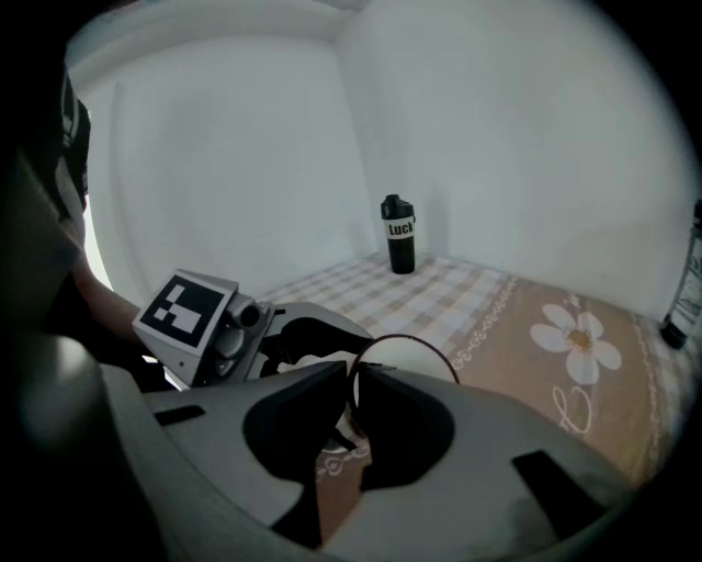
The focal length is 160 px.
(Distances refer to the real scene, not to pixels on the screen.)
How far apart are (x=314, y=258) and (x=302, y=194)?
252 millimetres

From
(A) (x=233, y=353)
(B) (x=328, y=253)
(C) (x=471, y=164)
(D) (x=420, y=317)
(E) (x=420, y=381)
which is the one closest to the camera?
(E) (x=420, y=381)

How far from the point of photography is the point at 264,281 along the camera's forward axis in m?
0.581

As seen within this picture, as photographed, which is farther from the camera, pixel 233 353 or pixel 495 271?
pixel 495 271

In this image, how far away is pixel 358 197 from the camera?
2.230 ft

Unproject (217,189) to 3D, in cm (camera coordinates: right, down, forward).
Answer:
(-45.0, -29.6, 42.3)

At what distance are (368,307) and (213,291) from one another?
286mm

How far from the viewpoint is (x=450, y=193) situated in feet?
1.323

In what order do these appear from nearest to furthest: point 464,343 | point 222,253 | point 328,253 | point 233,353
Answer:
1. point 233,353
2. point 464,343
3. point 222,253
4. point 328,253

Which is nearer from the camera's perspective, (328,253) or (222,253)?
(222,253)

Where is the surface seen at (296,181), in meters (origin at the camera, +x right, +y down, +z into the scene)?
(-0.206, -0.356, 0.546)

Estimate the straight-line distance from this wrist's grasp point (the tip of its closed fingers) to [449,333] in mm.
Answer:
209

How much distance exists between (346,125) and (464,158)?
0.527 metres

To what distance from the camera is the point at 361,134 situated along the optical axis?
56.5 centimetres

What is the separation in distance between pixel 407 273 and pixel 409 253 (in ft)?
0.196

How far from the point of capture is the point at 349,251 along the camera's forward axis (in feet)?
2.380

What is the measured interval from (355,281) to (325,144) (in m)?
0.561

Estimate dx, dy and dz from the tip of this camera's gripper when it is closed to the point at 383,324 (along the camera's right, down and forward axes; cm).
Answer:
(6.4, 3.3, 18.6)

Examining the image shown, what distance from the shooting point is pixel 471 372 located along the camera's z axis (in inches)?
6.48

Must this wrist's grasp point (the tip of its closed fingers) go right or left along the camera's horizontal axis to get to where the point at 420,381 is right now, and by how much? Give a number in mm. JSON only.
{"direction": "right", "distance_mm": 40}

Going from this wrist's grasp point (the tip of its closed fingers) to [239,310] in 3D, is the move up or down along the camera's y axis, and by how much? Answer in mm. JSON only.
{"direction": "up", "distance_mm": 27}

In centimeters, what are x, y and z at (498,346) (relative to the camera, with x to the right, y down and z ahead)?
(21.0, 9.9, 18.1)

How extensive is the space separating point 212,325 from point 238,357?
32mm

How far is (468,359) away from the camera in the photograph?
182mm

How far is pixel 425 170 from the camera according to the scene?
435 mm

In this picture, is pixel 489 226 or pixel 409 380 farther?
pixel 489 226

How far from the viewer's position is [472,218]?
0.380 m
